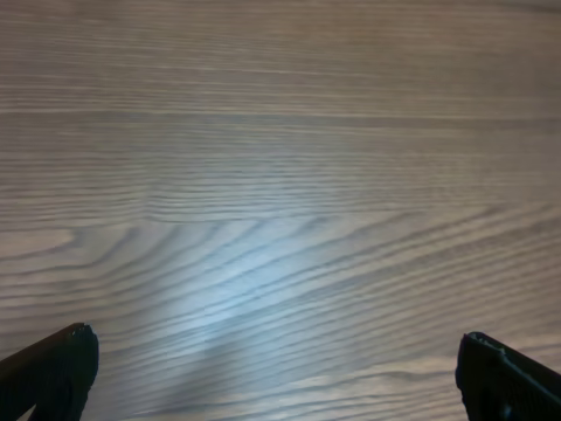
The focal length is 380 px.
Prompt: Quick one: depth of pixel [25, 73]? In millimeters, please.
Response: 277 millimeters

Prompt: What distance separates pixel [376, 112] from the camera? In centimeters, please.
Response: 35.8 centimeters

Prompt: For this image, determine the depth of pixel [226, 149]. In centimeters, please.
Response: 30.3 centimeters

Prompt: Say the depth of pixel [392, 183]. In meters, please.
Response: 0.339 meters

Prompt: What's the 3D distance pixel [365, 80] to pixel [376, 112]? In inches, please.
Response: 1.4 inches

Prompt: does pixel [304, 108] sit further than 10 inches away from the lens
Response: yes

